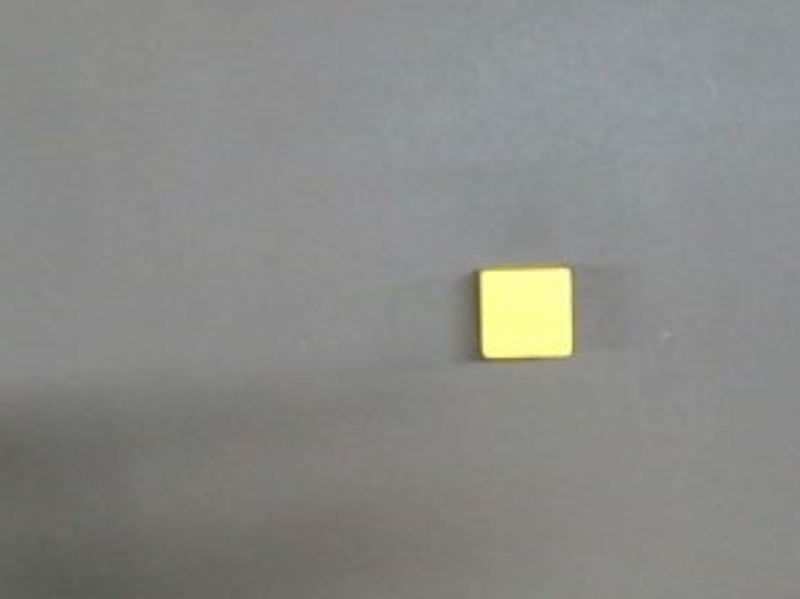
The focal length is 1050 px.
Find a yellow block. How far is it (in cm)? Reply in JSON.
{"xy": [524, 299], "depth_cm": 60.3}
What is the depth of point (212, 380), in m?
0.643
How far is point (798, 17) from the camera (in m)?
0.613
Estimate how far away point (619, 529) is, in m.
0.650
